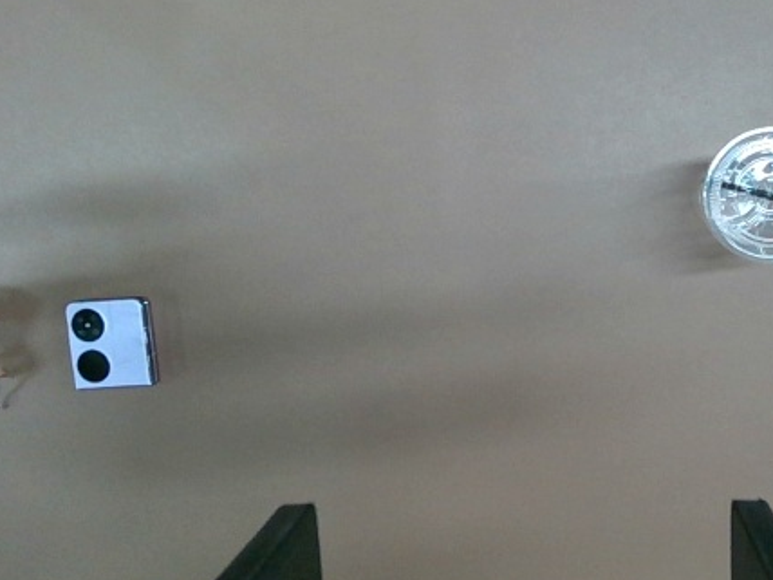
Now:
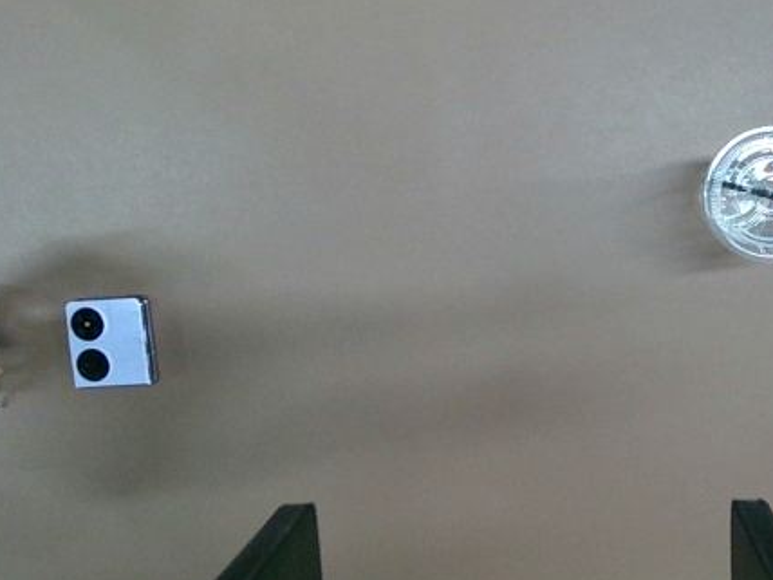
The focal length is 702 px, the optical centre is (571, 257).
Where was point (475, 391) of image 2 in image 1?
[475, 391]
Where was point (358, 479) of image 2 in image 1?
[358, 480]
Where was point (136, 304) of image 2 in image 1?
[136, 305]
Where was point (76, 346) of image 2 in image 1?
[77, 347]
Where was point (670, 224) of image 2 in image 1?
[670, 225]
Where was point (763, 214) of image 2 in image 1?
[762, 214]
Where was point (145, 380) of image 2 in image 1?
[145, 381]
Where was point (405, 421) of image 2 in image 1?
[405, 422]
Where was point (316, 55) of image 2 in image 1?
[317, 56]
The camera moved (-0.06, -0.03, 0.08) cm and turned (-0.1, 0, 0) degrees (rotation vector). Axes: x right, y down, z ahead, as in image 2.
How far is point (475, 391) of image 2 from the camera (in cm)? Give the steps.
In image 1: (475, 391)
Lens distortion: small
Corrected for the turn = (475, 391) rotated by (0.1, 0, 0) degrees = (475, 390)
Parallax in y = 390 - 391 = -1 px, too small to triangulate
Depth ≈ 66.7 cm
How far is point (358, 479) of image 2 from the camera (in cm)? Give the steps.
In image 1: (358, 480)
Lens distortion: small
Corrected for the turn = (358, 480) rotated by (0.1, 0, 0) degrees = (358, 479)
Parallax in x = 358 - 358 = 0 px, too small to triangulate
Depth ≈ 68.0 cm
